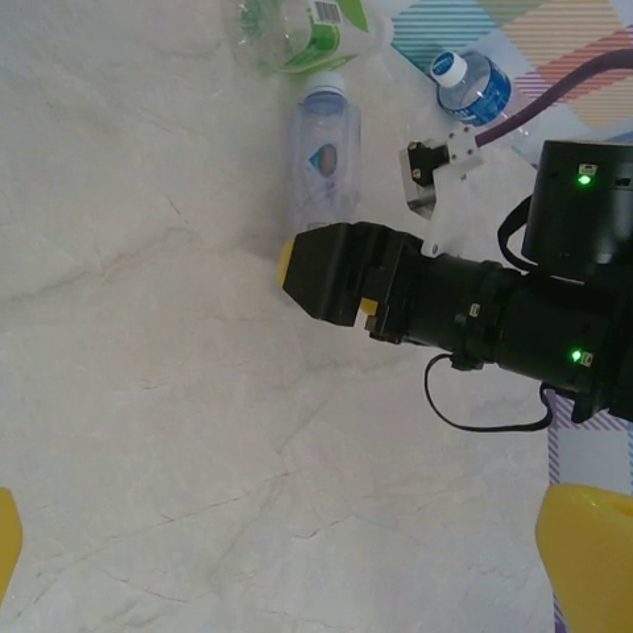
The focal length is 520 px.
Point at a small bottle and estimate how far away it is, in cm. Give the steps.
Location: (326, 121)
Edges: (291, 153), (359, 155)
Size in pixels = sqrt((359 - 291)^2 + (155 - 153)^2) = 68 px
Actual size: about 5.5 cm
Depth = focal length * actual size / size in pixels = 520 * 5.5 / 68 = 42.1 cm
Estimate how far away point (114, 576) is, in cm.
28.2
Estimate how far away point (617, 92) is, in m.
0.612
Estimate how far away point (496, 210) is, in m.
0.653
